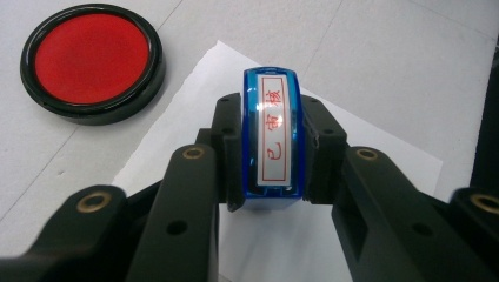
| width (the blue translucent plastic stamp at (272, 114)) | 1.9 centimetres |
